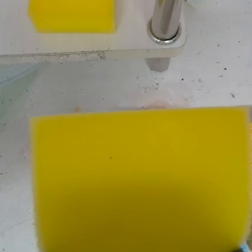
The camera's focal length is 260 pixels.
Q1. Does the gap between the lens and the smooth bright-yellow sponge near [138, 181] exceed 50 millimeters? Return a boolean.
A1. True

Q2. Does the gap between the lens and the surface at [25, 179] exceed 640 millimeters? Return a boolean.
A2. False

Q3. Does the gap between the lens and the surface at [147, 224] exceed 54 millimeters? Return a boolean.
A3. True

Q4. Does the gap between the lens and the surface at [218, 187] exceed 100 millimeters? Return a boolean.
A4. False

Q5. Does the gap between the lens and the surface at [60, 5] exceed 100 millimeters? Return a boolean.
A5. True

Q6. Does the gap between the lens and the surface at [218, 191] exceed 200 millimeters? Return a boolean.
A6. False

